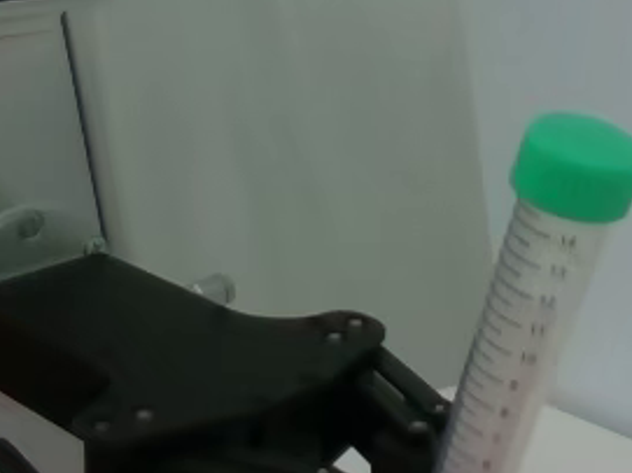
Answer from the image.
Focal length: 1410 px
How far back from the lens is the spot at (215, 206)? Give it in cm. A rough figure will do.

~184 cm

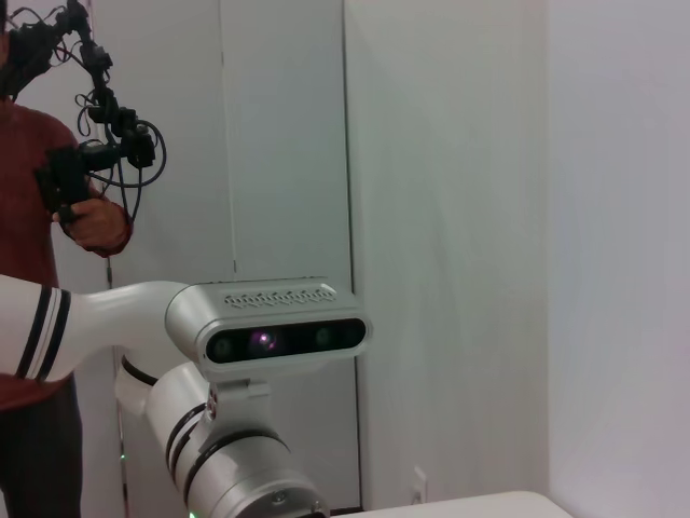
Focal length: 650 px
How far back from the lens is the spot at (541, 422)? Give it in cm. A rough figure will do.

~112 cm

